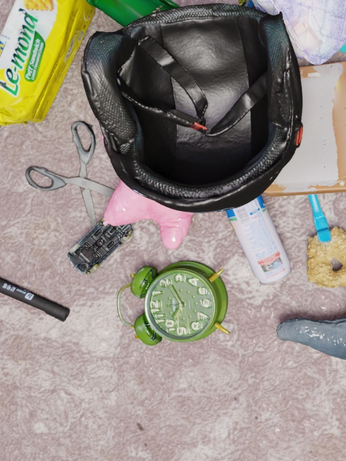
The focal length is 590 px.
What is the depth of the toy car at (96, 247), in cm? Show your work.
Endpoints: (79, 271), (130, 224)
Physical size ≈ 10.0 cm
Apparent size = √((130 − 79)² + (271 − 224)²) = 69 px
Distance = focal length × physical size ÷ apparent size = 590 × 10.0 ÷ 69 = 85.5 cm
